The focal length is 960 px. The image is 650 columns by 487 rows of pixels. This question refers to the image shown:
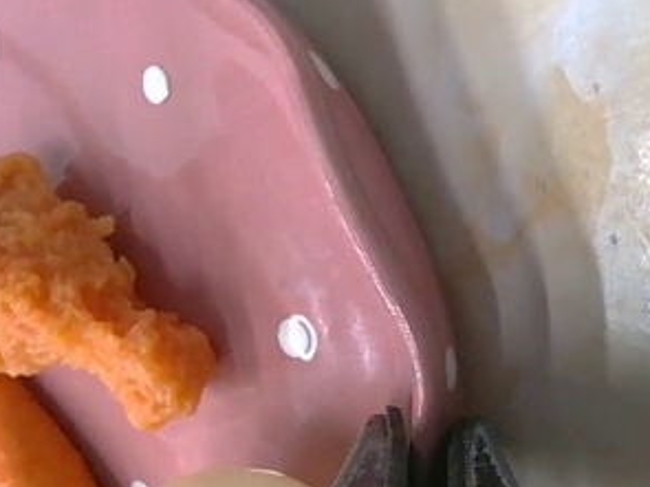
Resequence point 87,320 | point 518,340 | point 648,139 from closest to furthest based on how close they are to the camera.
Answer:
1. point 648,139
2. point 518,340
3. point 87,320

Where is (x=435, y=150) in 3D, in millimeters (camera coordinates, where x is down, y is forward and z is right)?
(-14, 149, 18)

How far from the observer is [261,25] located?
0.140 m

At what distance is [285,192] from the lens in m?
0.151

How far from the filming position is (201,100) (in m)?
0.160

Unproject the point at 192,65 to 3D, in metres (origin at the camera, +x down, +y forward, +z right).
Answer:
(-0.028, 0.159, -0.020)

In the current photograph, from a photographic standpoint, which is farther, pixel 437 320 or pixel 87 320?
pixel 87 320

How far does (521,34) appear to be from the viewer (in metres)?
0.132

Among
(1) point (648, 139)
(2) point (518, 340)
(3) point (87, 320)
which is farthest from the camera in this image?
(3) point (87, 320)

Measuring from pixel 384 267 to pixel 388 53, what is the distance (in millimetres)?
38

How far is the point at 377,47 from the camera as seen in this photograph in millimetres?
155

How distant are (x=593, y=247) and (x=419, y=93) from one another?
0.127 ft

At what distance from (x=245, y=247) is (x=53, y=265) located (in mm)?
33

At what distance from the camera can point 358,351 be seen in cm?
14.8

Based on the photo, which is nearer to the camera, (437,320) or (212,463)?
(437,320)

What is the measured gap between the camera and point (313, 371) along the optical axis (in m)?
0.156

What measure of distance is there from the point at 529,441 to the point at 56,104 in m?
0.106

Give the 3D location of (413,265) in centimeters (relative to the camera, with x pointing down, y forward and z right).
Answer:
(0.3, 14.2, 1.4)

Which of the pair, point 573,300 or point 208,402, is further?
point 208,402

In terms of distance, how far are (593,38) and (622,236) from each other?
0.026 metres

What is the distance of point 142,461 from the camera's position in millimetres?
196

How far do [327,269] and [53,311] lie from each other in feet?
0.156

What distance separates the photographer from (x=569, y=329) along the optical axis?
0.133m
